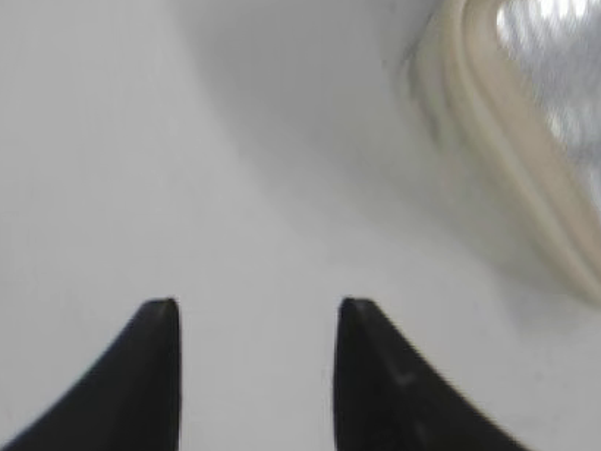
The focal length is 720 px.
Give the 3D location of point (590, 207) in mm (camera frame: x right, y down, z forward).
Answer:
(88, -6, 231)

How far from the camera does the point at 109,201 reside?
1.251 feet

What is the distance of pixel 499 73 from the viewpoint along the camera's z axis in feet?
0.76

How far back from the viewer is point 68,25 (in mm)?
380

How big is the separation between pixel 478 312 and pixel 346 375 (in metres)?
0.28

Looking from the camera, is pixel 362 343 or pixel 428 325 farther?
pixel 428 325

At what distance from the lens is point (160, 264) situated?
0.38 metres

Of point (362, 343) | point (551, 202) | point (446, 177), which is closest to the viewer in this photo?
point (362, 343)

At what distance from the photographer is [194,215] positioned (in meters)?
0.38

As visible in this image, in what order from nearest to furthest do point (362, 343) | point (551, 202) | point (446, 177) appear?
point (362, 343) → point (551, 202) → point (446, 177)

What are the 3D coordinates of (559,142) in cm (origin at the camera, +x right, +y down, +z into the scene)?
(8.1, -2.6, 23.4)

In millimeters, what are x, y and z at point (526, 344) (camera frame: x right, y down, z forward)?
(109, 57, 371)

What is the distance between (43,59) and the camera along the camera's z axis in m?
0.38

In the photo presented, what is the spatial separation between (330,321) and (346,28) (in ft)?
0.50

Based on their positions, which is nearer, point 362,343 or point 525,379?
point 362,343

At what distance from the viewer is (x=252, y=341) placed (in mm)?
379

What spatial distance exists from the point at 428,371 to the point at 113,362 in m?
0.04

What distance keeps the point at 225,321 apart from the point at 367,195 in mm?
98

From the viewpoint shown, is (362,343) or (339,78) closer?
(362,343)

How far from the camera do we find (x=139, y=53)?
0.38m

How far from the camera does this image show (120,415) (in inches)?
3.28

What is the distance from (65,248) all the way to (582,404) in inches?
10.63

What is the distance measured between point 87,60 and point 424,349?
23.2cm
